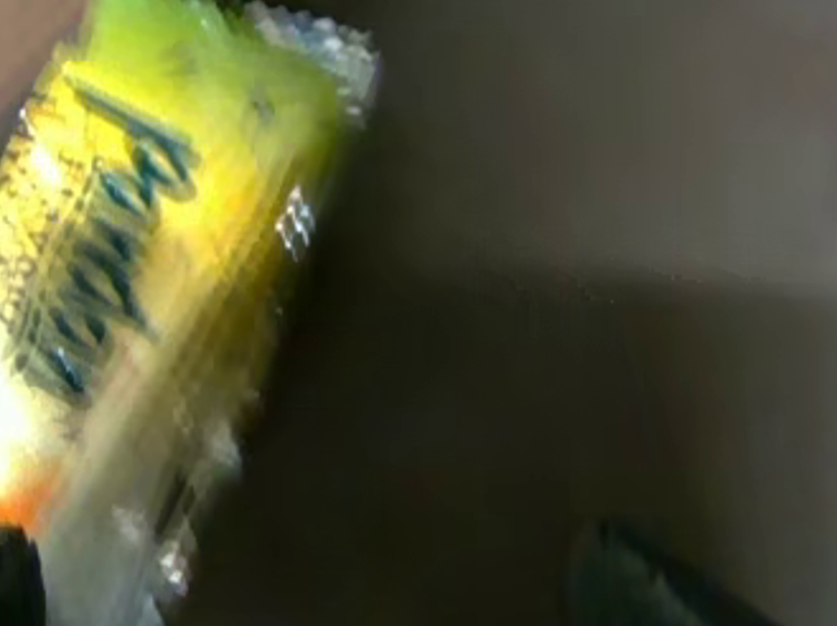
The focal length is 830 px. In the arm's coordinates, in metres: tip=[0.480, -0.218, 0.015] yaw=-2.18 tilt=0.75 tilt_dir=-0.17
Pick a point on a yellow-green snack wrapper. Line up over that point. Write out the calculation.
Yellow-green snack wrapper: pixel (82, 342)
Spot straight below the gripper: (341, 551)
Offset right in the image ≈ -0.028 m
Offset up in the image ≈ 0.027 m
Image right, in the arm's axes = (cos(yaw), sin(yaw)) = (cos(-2.18), sin(-2.18)) = (-0.572, -0.820)
Image up, in the arm's axes = (-sin(yaw), cos(yaw)) = (0.820, -0.572)
Move = offset right × image right + offset up × image up = -0.028 × (-0.572, -0.820) + 0.027 × (0.820, -0.572) = (0.038, 0.008) m
Target = tip + move = (0.480, -0.218) + (0.038, 0.008) = (0.518, -0.210) m
Length of the move = √(0.038² + 0.008²) = 0.039 m
Lined up before moving (within 0.02 m)? 0.039 ≥ 0.02, so no
